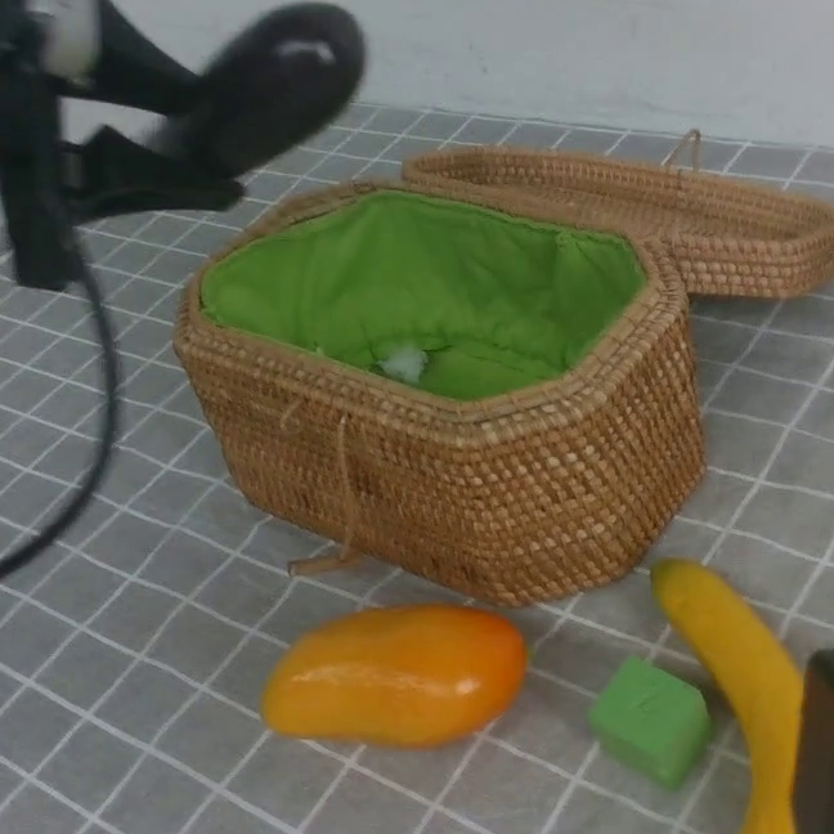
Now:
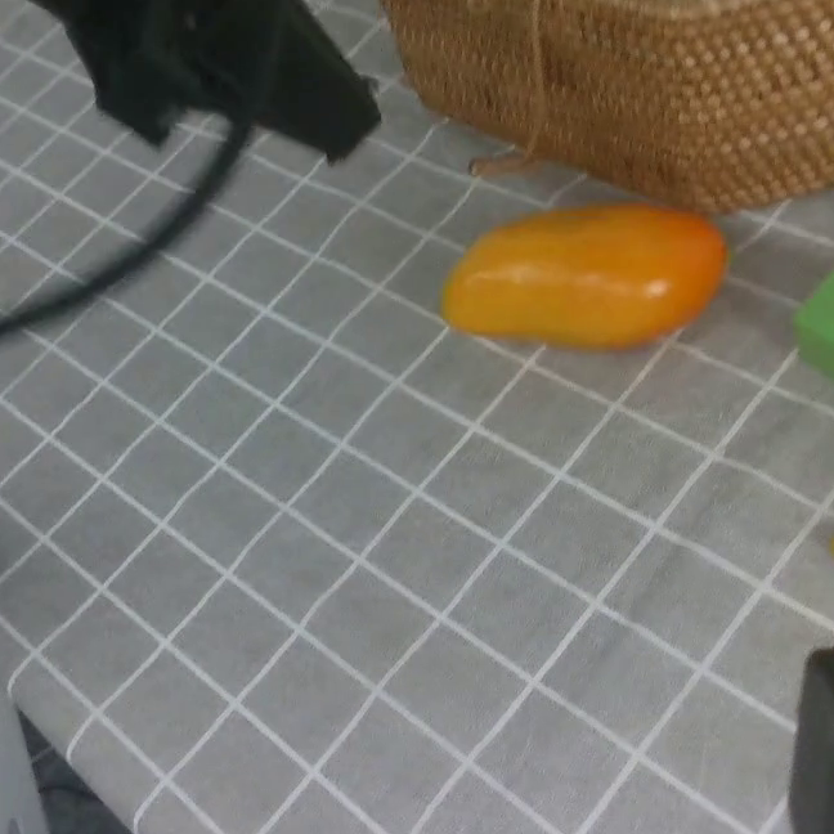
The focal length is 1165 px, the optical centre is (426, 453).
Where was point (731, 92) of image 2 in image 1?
[517, 504]
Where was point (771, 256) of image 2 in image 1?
[568, 648]
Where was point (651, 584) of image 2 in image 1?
out of view
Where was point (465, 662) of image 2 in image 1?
out of view
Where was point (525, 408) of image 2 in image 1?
[347, 812]
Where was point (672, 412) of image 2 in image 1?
[487, 809]
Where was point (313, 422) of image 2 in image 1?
out of view
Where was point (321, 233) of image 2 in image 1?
[146, 632]
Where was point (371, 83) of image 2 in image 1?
[199, 483]
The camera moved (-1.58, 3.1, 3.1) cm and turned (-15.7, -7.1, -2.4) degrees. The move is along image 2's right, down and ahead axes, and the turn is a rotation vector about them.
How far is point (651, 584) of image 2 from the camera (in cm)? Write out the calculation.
Same point in image 1: out of view, so can't triangulate
Depth by eye ≈ 44.2 cm
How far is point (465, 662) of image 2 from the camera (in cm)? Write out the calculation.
Same point in image 1: out of view, so can't triangulate
Depth by eye ≈ 44.9 cm
